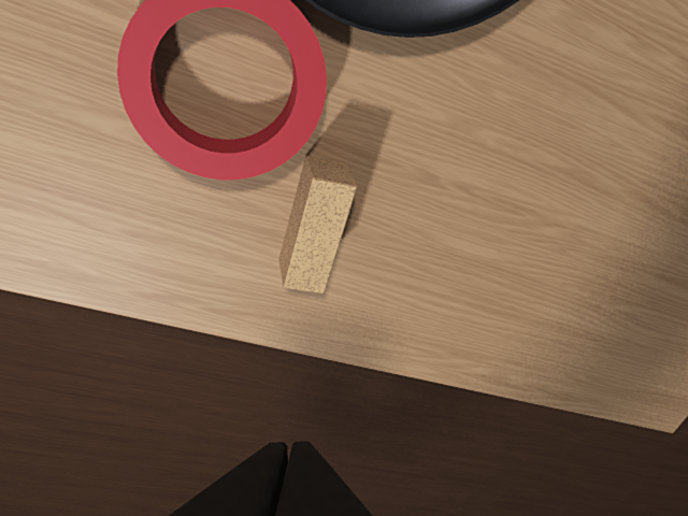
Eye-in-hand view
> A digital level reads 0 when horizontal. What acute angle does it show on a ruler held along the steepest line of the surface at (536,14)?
0°
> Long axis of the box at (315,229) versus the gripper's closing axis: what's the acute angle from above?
73°
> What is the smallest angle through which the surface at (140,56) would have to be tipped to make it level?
0°
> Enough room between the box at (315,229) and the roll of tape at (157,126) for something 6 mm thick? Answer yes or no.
yes
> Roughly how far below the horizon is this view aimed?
58°
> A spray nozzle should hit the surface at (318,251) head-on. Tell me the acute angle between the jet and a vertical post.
0°
